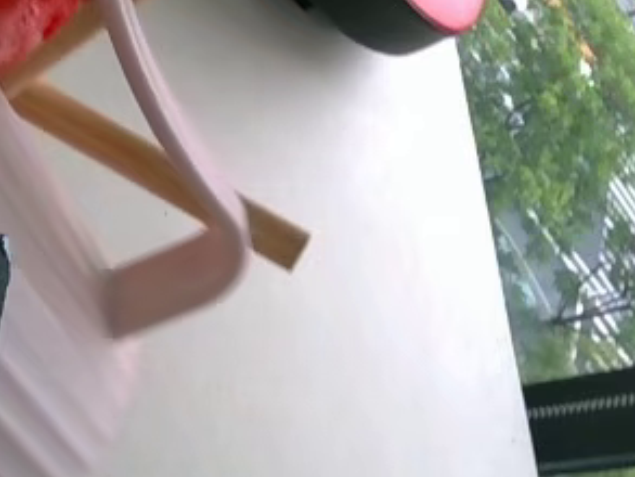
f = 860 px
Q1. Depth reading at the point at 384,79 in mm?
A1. 512

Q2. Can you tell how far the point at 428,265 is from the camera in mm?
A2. 506

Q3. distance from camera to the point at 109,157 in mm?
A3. 161

